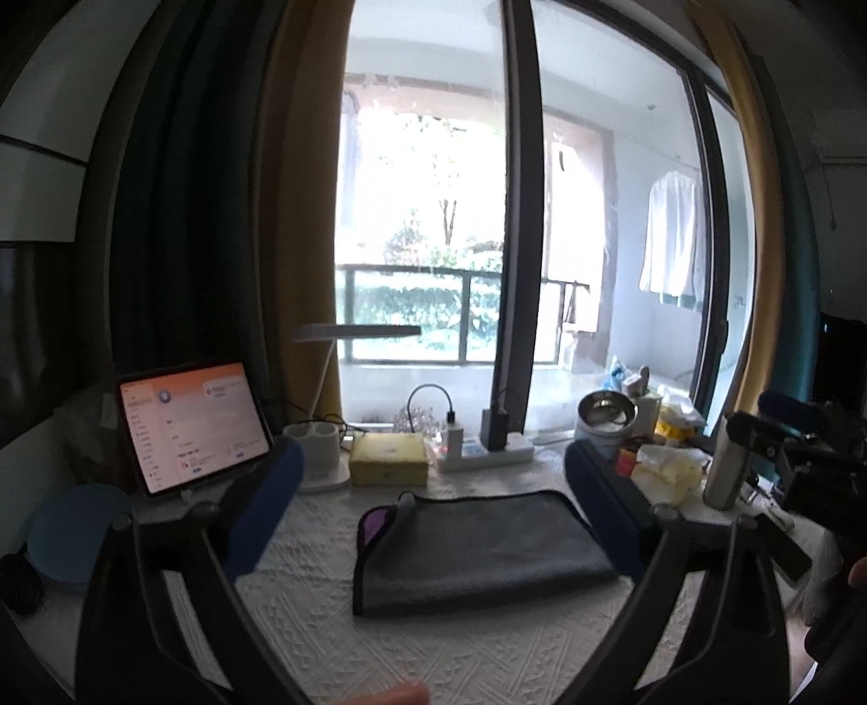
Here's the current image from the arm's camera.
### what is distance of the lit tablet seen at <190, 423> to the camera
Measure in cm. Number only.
39.3

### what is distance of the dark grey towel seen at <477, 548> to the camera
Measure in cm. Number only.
34.5

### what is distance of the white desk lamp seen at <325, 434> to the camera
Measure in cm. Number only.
51.0

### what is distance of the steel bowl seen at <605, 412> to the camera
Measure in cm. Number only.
56.7

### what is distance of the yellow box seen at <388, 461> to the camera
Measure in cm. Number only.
46.8

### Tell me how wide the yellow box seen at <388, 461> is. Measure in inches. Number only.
4.6

